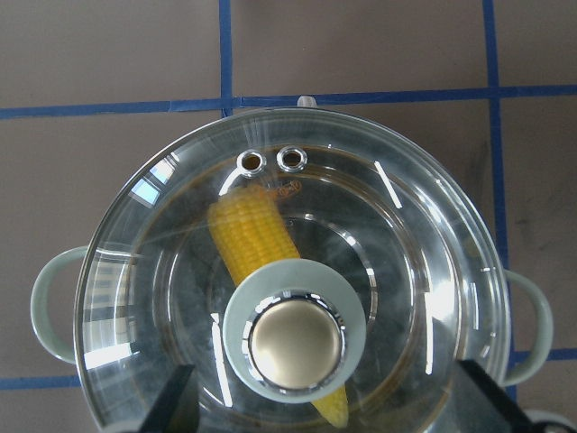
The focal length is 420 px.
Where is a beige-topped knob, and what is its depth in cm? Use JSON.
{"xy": [297, 342], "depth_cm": 16.6}
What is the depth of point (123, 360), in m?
0.231
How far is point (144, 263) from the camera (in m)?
0.236
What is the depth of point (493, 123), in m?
0.371
